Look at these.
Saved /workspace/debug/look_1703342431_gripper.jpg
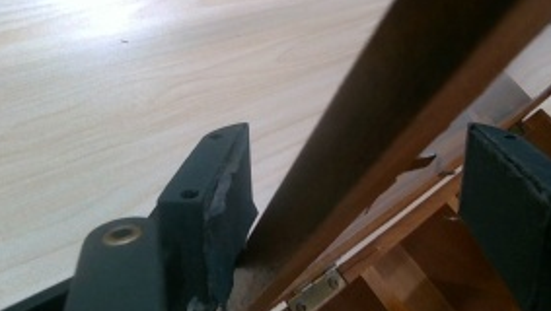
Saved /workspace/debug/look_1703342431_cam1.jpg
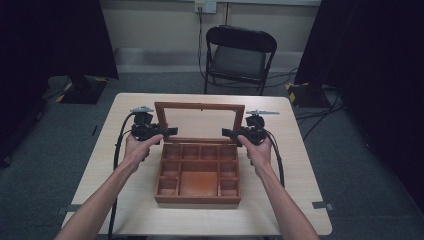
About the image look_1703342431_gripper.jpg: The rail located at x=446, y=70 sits 1.5 inches from the camera.
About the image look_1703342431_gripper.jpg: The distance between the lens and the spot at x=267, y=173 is 9.5 inches.
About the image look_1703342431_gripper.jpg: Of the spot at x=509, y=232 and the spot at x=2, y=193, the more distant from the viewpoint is the spot at x=2, y=193.
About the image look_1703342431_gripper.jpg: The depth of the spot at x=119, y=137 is 8.9 inches.
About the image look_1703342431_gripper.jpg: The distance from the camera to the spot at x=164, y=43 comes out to 10.7 inches.
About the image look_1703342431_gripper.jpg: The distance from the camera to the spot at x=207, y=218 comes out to 2.9 inches.
